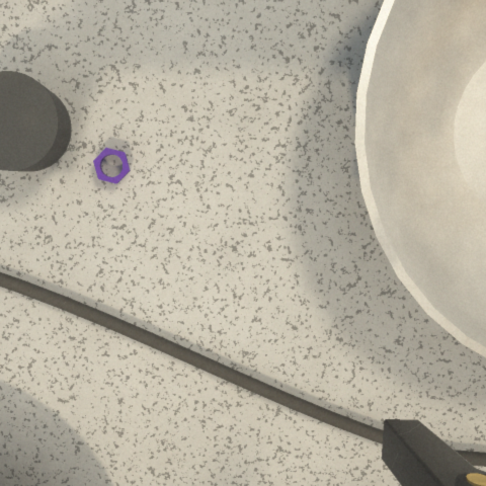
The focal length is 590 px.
Would a 4 cm advance of the TCP along its approach vector fall short of the nut? Answer yes or no.
Yes
What move do the gripper fingers need, in their own frame, to reach the cap (centimeters)? Just the number. Count right and up and forward as positive.
-5.2, 8.1, 7.2
How far must I push the gripper forward so the fingertips line up with the point at (243,26) (centimeters)? Just the number.
10.4
Is the nut left or right of the gripper, and by how much (centimeters)? Just the number. Positive means right.
-2.6
